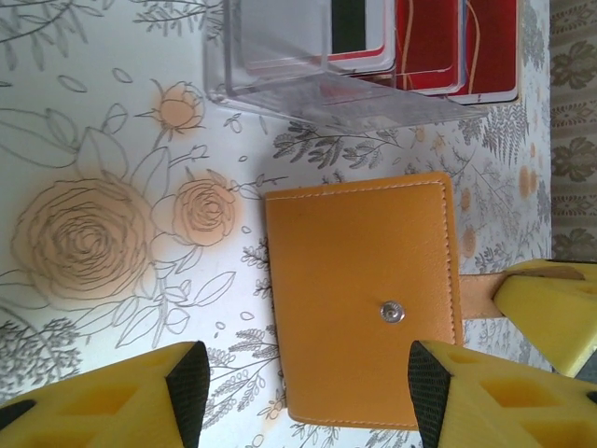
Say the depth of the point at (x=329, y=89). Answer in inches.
Roughly 5.4 inches

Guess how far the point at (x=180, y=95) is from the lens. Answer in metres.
Roughly 0.134 metres

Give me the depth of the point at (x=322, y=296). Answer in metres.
Roughly 0.153 metres

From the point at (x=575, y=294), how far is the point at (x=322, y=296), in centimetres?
Roughly 9.7 centimetres

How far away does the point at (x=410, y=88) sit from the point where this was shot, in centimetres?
Roughly 14.5 centimetres

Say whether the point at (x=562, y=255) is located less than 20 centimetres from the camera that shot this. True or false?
False

